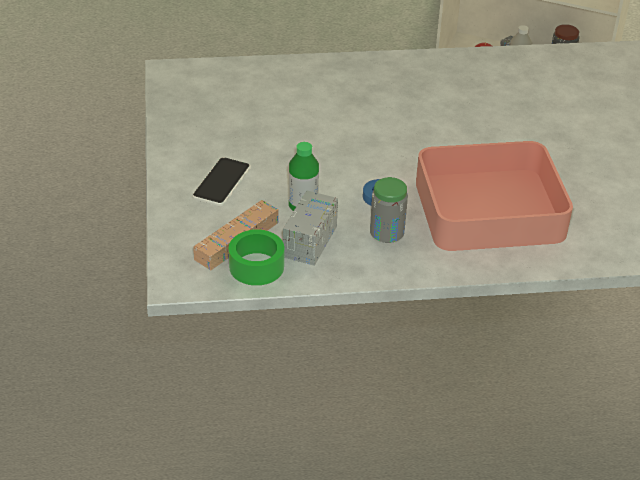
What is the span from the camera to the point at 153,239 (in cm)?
228.4

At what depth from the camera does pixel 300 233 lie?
220.0cm

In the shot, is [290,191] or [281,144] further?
[281,144]

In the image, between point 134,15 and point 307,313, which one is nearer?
point 307,313

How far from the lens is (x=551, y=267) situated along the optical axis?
2.25 m

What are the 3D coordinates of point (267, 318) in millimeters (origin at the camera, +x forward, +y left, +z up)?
(3292, 144, -215)

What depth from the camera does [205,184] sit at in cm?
240.3

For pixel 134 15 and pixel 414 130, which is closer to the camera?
pixel 414 130

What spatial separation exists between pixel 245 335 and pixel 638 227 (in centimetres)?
124.7

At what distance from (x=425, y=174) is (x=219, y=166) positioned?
1.396 ft

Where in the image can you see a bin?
(491, 195)

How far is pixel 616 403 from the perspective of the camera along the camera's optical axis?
3.09 metres

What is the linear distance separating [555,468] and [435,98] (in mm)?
962

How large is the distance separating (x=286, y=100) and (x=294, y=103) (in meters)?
0.02

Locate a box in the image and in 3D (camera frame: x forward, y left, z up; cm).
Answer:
(222, 237), at (224.0, 18.2, 0.5)

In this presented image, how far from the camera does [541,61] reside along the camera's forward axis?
279.9 cm

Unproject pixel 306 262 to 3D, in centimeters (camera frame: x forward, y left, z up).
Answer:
(224.0, 2.5, -4.2)

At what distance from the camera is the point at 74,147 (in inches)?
152.02

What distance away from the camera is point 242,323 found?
10.744 feet
